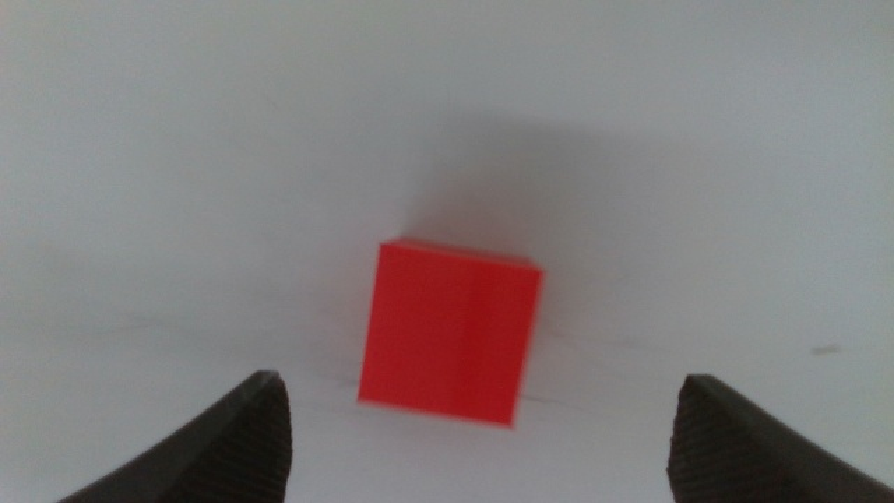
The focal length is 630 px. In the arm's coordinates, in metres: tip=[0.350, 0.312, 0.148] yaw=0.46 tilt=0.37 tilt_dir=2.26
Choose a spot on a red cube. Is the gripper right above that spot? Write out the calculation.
Red cube: pixel (454, 298)
Spot straight below the gripper: (488, 365)
Offset right in the image ~ -0.009 m
Offset up in the image ~ 0.019 m
Image right, in the arm's axes = (cos(yaw), sin(yaw)) = (cos(0.46), sin(0.46)) = (0.896, 0.444)
Image up, in the arm's axes = (-sin(yaw), cos(yaw)) = (-0.444, 0.896)
Move = offset right * image right + offset up * image up = -0.009 * (0.896, 0.444) + 0.019 * (-0.444, 0.896) = (-0.017, 0.013) m
Goal = tip + move = (0.350, 0.312) + (-0.017, 0.013) = (0.333, 0.325) m
Length of the move = sqrt((-0.017)**2 + 0.013**2) = 0.021 m
Lined up (within 0.02 m)? 0.021 >= 0.02, so no
